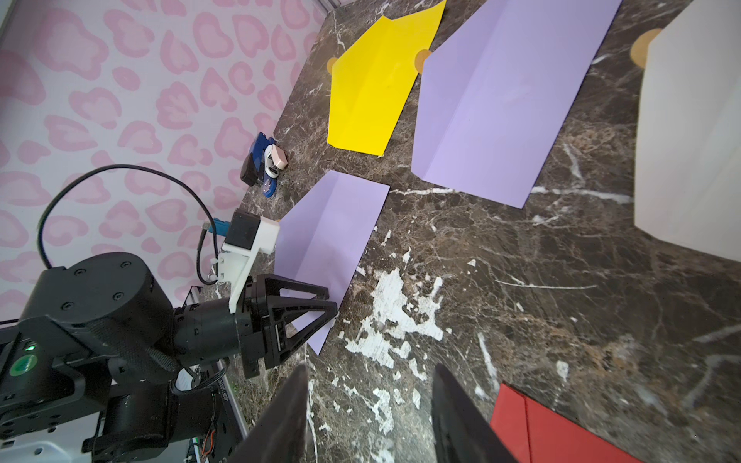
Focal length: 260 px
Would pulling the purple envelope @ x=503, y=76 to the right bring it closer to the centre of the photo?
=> no
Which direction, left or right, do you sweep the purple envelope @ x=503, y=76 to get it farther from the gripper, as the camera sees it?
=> right
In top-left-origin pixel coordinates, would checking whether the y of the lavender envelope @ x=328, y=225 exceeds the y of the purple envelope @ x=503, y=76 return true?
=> yes
